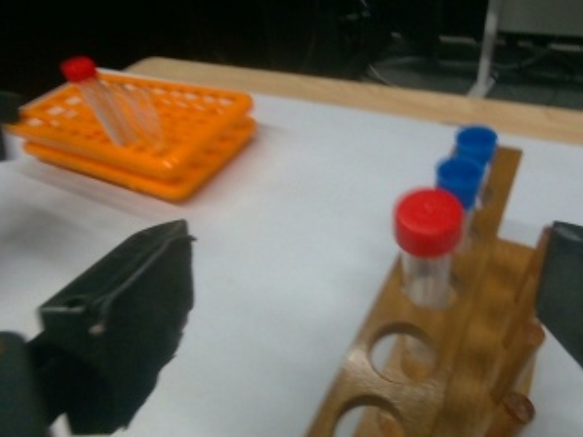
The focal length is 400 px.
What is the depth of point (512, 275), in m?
0.234
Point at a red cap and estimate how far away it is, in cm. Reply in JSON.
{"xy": [430, 210], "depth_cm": 11.9}
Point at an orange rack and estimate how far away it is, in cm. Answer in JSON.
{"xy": [164, 168], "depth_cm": 31.3}
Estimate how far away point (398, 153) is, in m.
0.364
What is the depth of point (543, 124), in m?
0.403
